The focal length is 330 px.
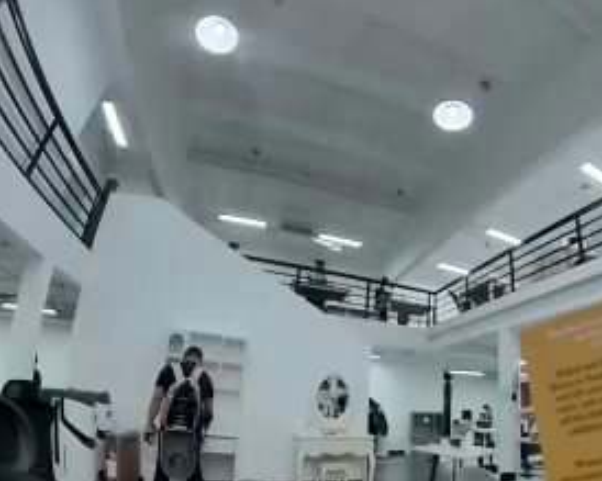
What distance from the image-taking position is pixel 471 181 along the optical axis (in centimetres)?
586.6

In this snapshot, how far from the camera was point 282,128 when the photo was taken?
6621 mm

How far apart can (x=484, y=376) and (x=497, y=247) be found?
136.08 inches

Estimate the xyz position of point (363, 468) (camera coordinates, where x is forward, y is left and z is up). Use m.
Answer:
(3.556, -0.593, -2.857)

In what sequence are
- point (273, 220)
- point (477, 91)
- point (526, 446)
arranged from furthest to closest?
point (273, 220) → point (477, 91) → point (526, 446)

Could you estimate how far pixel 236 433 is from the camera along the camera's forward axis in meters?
3.753

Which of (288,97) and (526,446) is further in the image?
(288,97)

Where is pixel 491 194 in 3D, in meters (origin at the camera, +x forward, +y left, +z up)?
(5.296, -3.178, 0.979)

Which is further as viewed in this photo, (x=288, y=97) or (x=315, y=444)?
(x=288, y=97)

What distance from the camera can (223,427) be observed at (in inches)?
148.14

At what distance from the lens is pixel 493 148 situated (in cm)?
524.8

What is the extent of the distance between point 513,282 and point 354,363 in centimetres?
268.3

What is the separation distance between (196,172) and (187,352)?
5.007m

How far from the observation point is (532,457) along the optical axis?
2.816 metres

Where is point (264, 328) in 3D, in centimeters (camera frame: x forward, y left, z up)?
(435.0, 49.3, -108.8)

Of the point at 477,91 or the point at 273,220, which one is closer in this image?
the point at 477,91

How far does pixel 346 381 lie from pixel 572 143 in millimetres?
4679

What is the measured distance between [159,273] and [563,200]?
7.224 m

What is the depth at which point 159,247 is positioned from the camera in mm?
4584

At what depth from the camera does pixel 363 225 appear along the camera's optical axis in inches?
340.08

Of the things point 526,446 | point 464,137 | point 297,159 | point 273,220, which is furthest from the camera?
point 273,220

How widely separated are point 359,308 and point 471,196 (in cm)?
316.5

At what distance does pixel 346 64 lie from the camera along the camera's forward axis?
5143 mm
